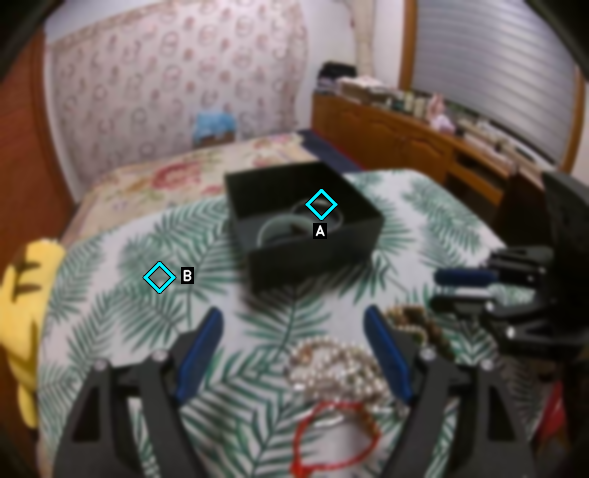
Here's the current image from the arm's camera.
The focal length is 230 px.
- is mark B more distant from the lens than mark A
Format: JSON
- {"result": false}
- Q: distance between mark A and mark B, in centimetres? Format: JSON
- {"result_cm": 20.6}
